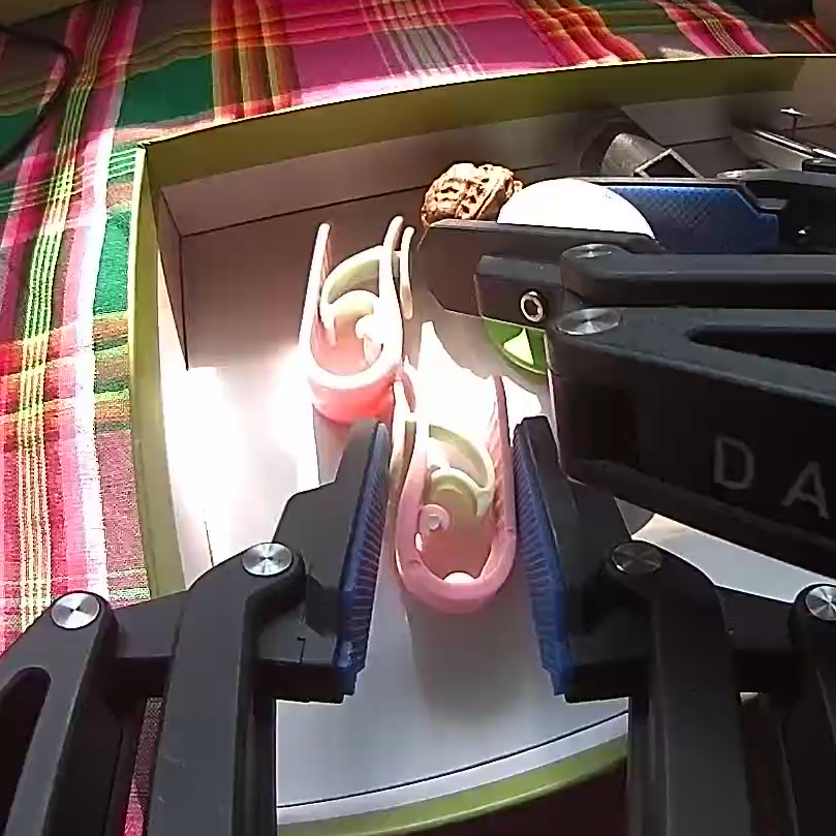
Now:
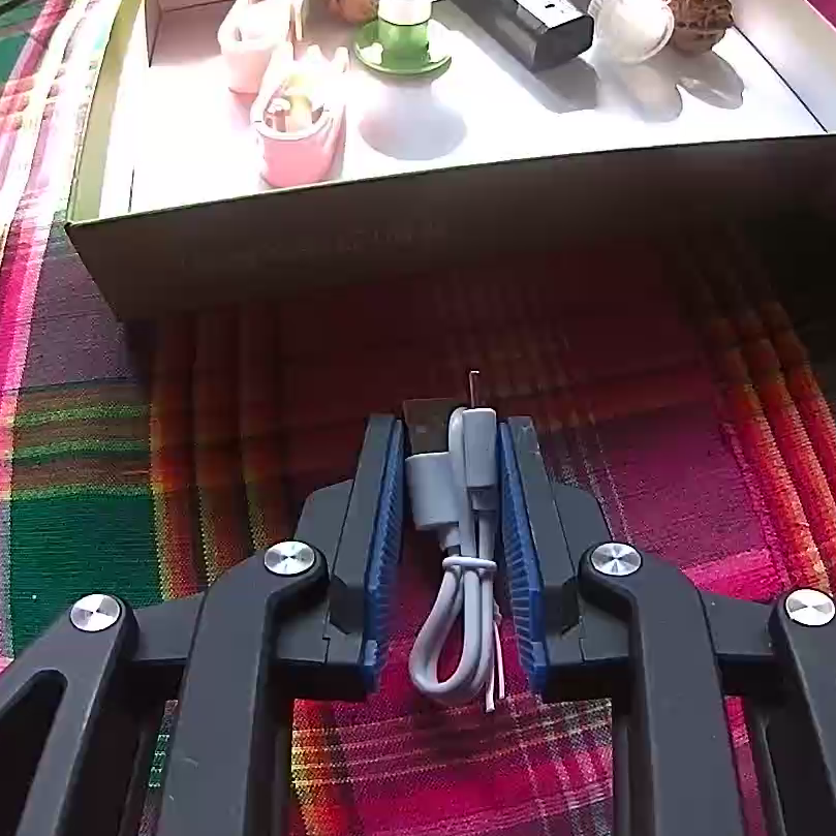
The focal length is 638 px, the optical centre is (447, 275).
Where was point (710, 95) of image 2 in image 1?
out of view
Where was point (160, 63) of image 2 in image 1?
[201, 360]
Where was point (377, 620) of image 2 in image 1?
on the gripper
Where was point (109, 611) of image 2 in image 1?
on the gripper
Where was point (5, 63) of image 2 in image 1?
out of view
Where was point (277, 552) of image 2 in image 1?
on the gripper
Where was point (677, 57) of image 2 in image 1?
out of view
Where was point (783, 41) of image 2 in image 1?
out of view
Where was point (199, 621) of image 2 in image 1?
on the gripper
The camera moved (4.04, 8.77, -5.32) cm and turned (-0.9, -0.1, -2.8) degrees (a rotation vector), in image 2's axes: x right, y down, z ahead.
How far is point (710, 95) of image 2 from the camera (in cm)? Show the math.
Match in image 1: out of view, so can't triangulate
Depth ~ 21.1 cm
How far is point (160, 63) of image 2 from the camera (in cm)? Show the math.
Match in image 1: (201, 360)
Lens distortion: too large to triangulate
Depth ~ 19.9 cm
